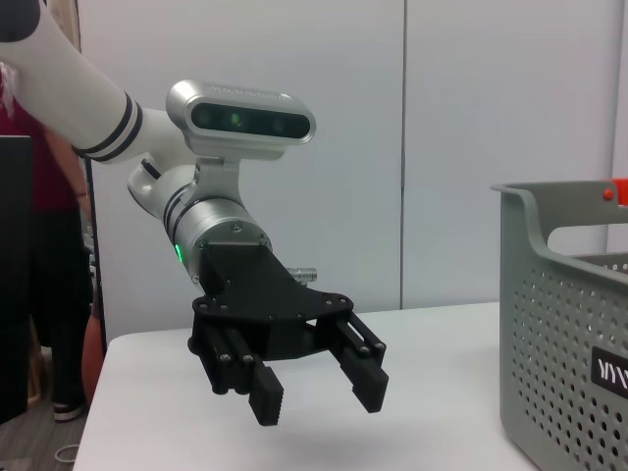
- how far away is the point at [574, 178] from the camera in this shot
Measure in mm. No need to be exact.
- Around 848 millimetres.
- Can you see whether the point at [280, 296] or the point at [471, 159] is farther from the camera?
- I'd go with the point at [471, 159].
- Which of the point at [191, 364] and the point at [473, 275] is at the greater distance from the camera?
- The point at [473, 275] is further.
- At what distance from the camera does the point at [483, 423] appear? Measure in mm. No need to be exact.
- Estimated at 507 millimetres.
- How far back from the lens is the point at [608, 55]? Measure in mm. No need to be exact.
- 818 millimetres from the camera.
